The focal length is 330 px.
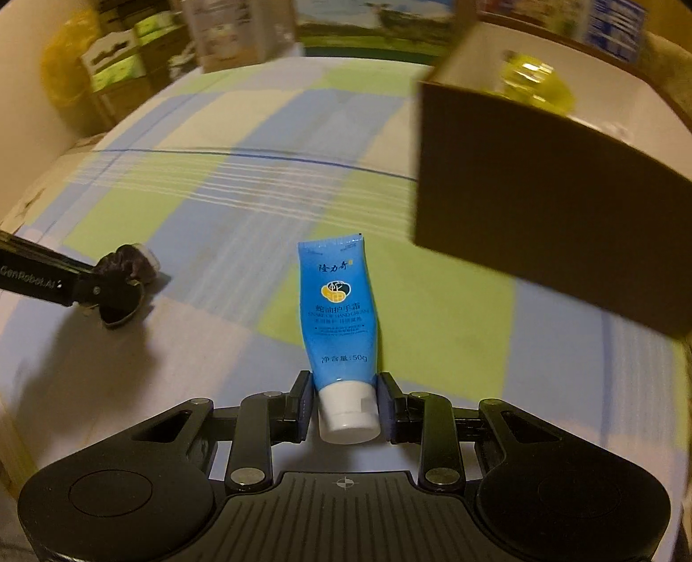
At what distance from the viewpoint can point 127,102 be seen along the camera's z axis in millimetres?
965

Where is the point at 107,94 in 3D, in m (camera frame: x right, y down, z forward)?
(-0.958, -0.777, 0.934)

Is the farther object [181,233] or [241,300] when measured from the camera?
[181,233]

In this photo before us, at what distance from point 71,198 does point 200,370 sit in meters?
0.377

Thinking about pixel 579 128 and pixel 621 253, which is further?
pixel 621 253

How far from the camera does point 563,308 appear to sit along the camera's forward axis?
188 mm

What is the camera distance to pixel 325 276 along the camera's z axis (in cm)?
17.9

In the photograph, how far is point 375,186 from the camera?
27.2cm

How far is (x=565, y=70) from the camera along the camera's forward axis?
30.5cm

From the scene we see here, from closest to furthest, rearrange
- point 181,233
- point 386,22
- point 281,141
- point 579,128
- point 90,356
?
1. point 579,128
2. point 90,356
3. point 181,233
4. point 281,141
5. point 386,22

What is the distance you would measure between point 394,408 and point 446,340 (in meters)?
0.095

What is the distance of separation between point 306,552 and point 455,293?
0.185 m

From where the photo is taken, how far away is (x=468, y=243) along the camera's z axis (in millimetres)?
204

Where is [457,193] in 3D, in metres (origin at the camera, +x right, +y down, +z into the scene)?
(0.063, -0.051, 0.179)

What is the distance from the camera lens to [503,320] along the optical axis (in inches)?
7.42

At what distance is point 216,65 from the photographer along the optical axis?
52.6 centimetres

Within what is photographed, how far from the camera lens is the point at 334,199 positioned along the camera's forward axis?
10.48 inches

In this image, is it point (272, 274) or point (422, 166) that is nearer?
point (422, 166)

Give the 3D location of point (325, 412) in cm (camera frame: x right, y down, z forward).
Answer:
(-0.8, 5.2, 12.4)

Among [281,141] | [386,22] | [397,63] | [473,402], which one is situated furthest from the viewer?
[397,63]

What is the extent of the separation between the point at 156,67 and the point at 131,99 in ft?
0.537

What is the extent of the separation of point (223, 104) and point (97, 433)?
0.451 meters

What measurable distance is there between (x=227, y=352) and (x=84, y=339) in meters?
0.137
